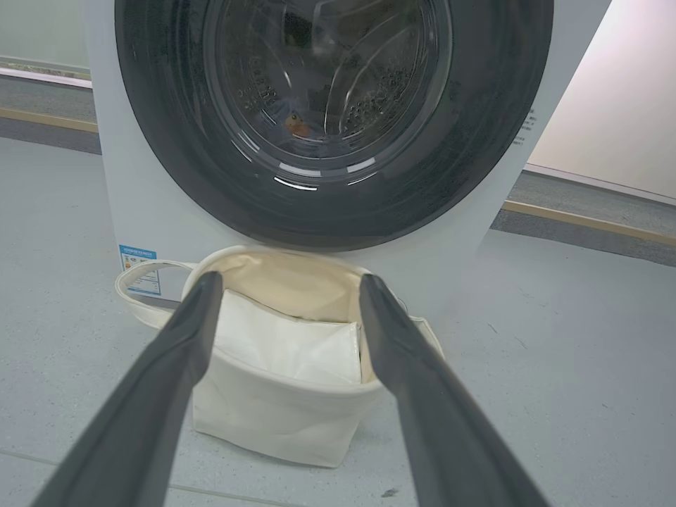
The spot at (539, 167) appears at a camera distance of 149 cm.
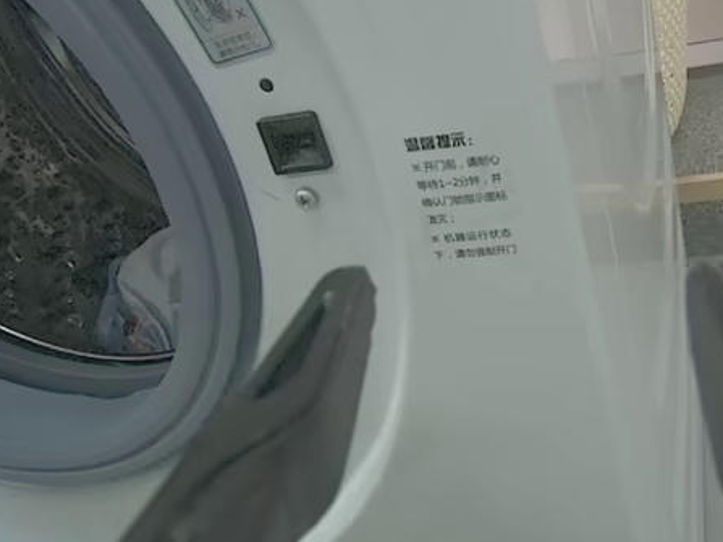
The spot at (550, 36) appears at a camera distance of 22 cm.
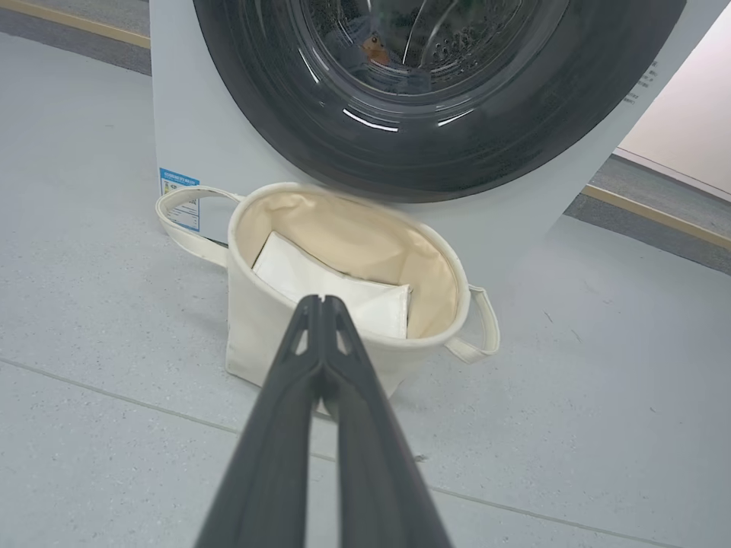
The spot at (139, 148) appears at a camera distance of 85 cm.
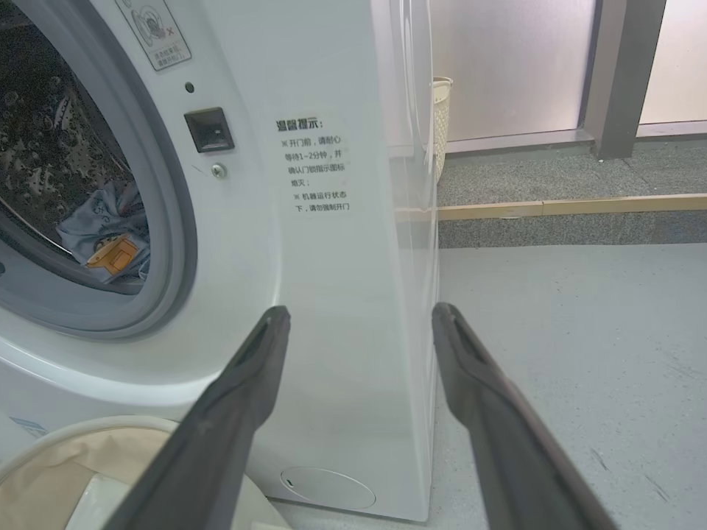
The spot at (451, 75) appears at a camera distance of 99 cm.
